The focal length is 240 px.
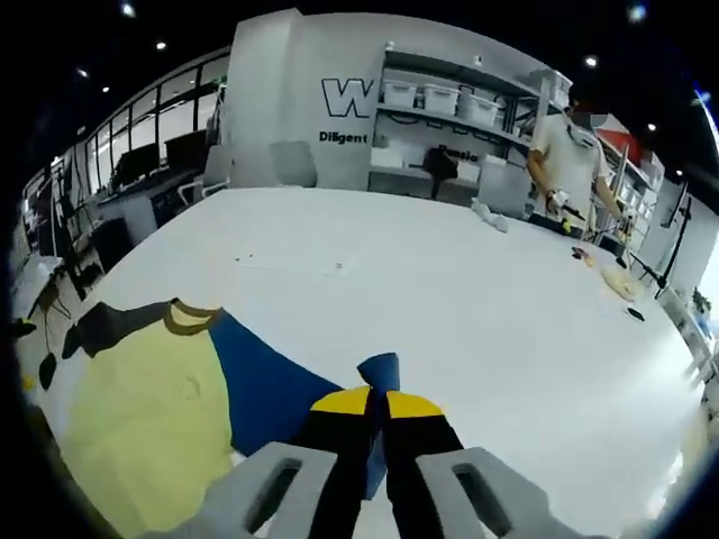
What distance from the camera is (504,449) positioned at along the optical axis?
194 mm

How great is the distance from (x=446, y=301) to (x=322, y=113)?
8.245ft

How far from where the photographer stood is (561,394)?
0.812 ft

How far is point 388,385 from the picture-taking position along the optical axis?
11.2 centimetres

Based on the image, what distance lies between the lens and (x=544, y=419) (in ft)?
0.719

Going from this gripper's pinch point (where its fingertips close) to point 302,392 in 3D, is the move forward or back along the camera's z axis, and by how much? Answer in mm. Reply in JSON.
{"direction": "forward", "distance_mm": 119}

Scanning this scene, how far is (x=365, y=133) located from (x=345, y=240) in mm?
2172

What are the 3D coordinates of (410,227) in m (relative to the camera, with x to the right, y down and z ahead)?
(0.113, -0.155, 0.675)

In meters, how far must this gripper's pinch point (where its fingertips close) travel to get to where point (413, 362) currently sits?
0.190

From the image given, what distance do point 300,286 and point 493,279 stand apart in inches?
16.43

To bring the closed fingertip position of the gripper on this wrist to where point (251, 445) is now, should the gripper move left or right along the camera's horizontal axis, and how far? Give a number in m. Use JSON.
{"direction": "left", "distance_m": 0.137}

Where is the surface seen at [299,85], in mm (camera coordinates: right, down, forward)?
(-772, -2075, 1805)

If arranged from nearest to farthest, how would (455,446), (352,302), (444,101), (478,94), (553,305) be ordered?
(455,446)
(352,302)
(553,305)
(444,101)
(478,94)

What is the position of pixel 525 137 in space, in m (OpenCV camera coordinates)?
(1.538, -1.433, 1.685)

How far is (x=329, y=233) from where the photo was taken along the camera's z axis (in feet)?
1.941

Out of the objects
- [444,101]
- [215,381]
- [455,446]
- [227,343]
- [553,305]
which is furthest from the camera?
[444,101]

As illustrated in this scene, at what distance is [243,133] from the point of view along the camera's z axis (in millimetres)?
1811

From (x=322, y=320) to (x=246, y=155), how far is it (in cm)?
201.6

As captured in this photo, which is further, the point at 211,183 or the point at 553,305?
the point at 211,183

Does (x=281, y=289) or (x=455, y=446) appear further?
(x=281, y=289)

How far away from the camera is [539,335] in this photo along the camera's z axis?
0.355 meters

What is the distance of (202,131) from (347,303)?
335.9 centimetres

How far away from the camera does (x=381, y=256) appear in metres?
0.520

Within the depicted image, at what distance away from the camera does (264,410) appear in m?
0.218

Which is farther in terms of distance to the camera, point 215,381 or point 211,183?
point 211,183

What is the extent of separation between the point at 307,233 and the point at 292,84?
239.4cm

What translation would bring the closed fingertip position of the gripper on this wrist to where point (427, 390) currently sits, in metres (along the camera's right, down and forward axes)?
(0.058, 0.082, 0.140)
